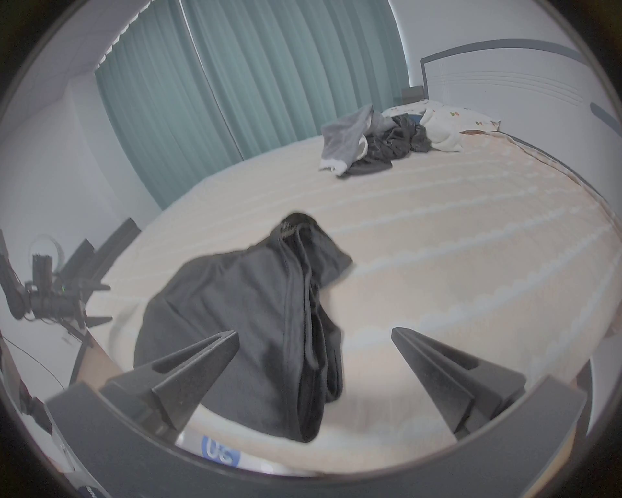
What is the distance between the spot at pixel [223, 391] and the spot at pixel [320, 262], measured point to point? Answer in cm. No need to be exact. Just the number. 16
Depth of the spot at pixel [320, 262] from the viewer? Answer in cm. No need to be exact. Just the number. 19
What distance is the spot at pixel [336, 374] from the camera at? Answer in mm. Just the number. 109
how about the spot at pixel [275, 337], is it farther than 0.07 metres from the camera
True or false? True
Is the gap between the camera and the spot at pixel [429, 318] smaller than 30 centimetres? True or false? True
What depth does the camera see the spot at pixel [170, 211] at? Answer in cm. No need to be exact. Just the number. 86
